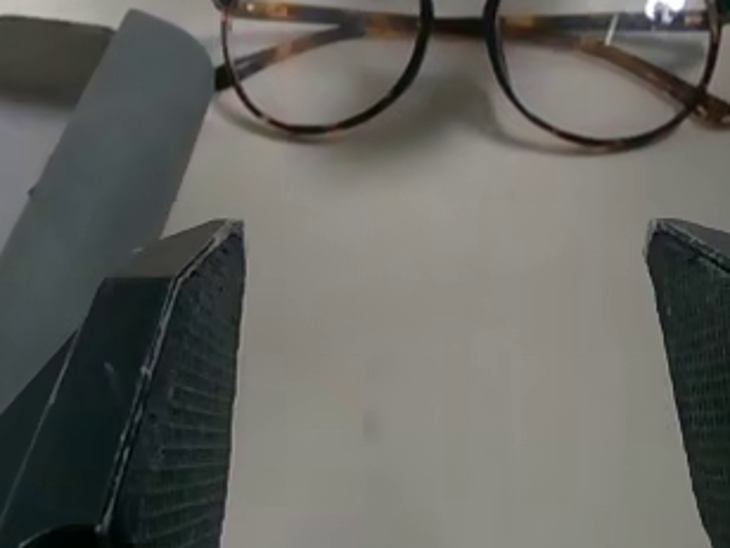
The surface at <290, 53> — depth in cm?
23.5
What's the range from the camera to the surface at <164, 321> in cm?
7.6
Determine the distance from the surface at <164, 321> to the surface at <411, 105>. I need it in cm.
15.2
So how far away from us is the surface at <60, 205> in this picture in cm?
17.2
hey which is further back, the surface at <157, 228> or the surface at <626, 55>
surface at <626, 55>
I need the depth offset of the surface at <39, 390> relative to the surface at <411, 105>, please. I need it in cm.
-14.8
